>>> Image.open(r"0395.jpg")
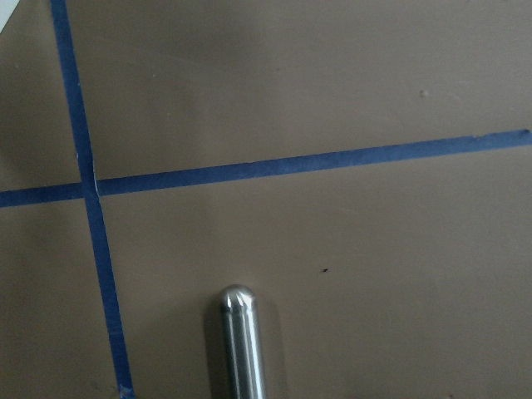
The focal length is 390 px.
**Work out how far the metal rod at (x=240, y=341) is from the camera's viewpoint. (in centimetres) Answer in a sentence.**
The z-distance from the camera to the metal rod at (x=240, y=341) is 22.9 cm.

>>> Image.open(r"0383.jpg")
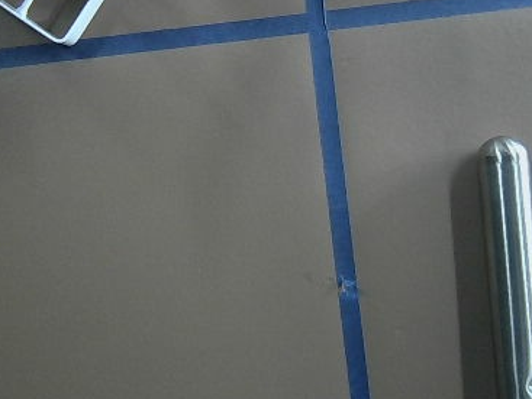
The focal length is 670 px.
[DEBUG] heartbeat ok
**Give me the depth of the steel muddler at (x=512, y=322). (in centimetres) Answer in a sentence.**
The distance from the camera to the steel muddler at (x=512, y=322) comes out to 32.5 cm.

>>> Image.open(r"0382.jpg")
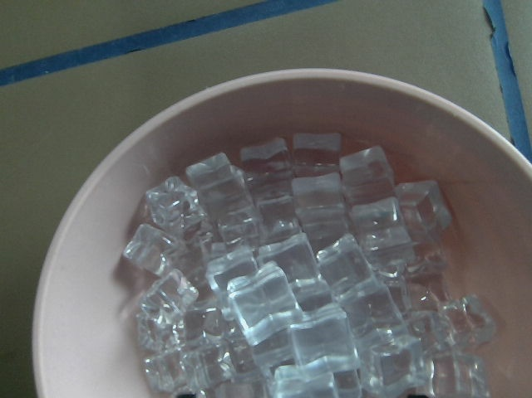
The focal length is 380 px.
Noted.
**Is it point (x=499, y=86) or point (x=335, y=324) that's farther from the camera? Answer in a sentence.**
Depth comparison of point (x=499, y=86) and point (x=335, y=324): the farther is point (x=499, y=86).

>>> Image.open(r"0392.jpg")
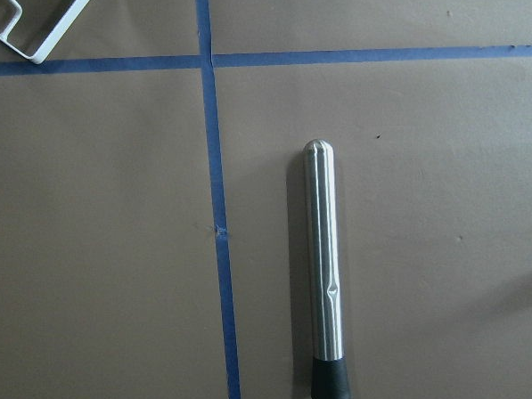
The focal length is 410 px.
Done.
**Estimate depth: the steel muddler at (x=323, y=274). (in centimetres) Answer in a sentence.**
The steel muddler at (x=323, y=274) is at a depth of 32.7 cm.

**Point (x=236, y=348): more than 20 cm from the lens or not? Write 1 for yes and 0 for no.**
1

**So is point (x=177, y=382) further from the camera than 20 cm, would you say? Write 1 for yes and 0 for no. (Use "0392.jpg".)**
1

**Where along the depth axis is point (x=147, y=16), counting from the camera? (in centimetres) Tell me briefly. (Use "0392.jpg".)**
The scene depth at point (x=147, y=16) is 31.6 cm.

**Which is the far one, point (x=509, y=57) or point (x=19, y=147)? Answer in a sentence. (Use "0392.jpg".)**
When point (x=509, y=57) and point (x=19, y=147) are compared by camera distance, the farther is point (x=509, y=57).

